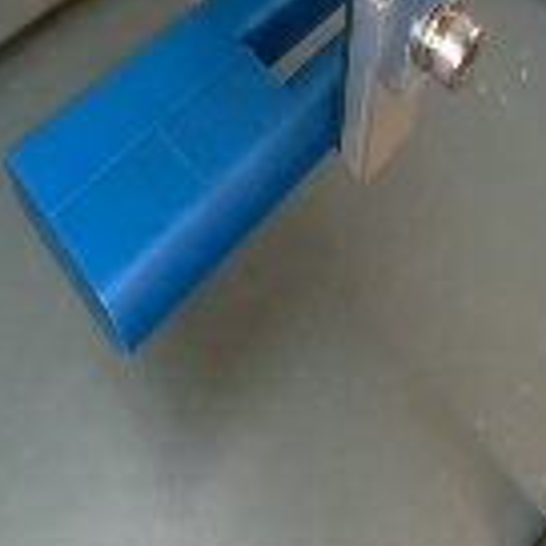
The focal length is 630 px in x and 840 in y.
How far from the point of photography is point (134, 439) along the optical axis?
0.589 ft

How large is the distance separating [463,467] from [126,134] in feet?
0.38

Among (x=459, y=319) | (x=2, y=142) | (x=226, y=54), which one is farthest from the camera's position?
(x=2, y=142)

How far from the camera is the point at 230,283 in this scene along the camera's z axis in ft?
0.65

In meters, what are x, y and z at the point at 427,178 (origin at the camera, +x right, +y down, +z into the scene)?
(0.052, -0.024, 0.210)

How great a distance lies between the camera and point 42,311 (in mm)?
192

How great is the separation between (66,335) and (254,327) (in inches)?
2.23

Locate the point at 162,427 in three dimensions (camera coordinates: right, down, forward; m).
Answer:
(-0.031, 0.032, 0.181)

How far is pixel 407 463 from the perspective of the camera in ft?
0.58

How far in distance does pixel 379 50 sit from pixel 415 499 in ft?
0.34

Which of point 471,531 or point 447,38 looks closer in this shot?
point 447,38

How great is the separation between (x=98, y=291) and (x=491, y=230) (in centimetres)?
13.9

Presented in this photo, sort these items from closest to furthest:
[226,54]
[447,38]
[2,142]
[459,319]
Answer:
1. [447,38]
2. [226,54]
3. [459,319]
4. [2,142]

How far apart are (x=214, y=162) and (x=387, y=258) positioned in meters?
0.09

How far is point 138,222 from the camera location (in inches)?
4.50

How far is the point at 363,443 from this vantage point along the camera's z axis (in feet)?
0.59

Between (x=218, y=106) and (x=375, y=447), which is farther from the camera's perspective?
(x=375, y=447)

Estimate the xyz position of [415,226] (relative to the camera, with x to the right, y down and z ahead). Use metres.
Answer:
(0.046, -0.011, 0.204)

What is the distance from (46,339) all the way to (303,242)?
0.268ft

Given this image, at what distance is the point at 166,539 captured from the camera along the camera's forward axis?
0.17m

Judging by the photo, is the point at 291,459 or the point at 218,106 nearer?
the point at 218,106

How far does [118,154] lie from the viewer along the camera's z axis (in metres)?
0.12

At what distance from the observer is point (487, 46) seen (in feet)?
0.76
